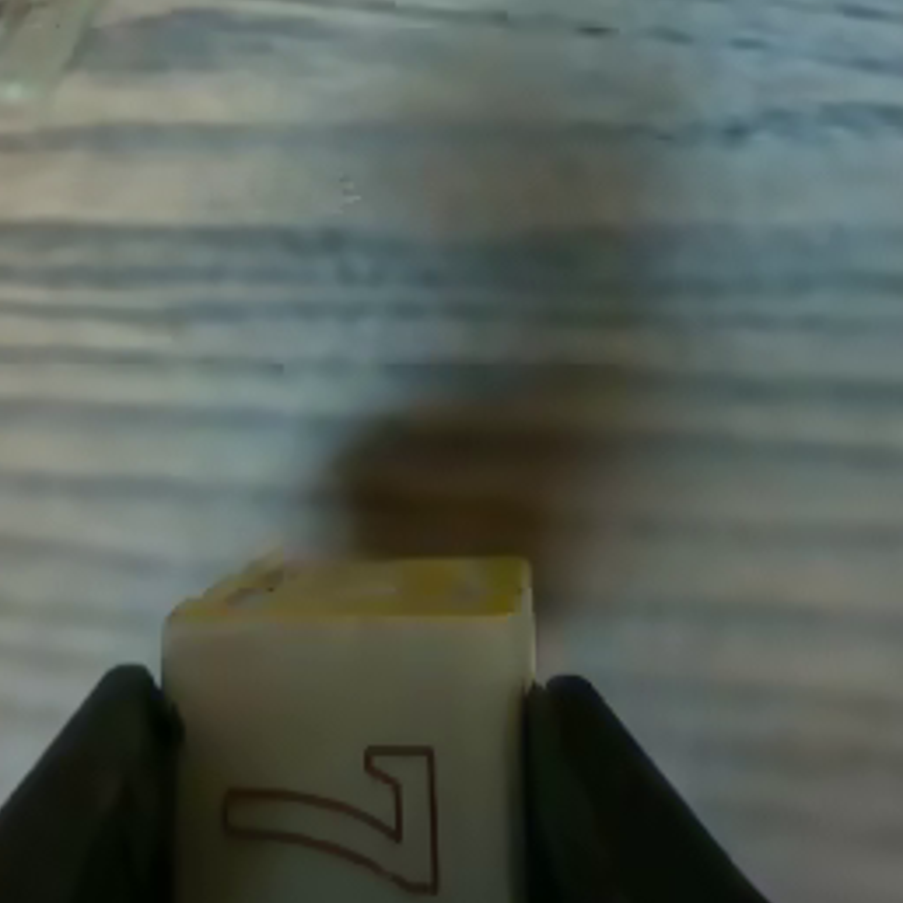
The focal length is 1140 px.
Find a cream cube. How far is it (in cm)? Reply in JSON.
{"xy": [344, 666], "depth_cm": 8.4}
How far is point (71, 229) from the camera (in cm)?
13.9
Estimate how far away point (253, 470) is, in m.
0.14
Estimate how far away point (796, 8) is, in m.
0.12
